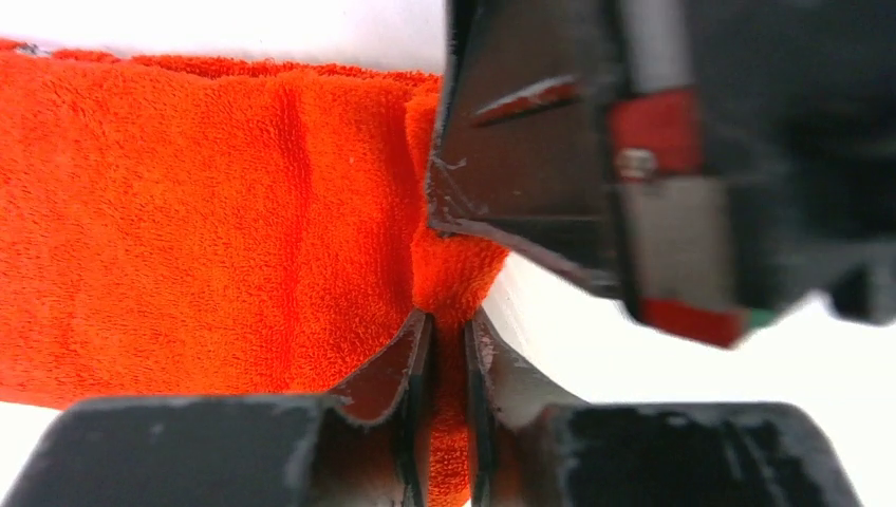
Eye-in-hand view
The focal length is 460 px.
### Which side of the fingers is the red-orange towel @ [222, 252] on, and how far over?
7.4 cm left

### how far ahead along the gripper direction is the red-orange towel
1.4 cm

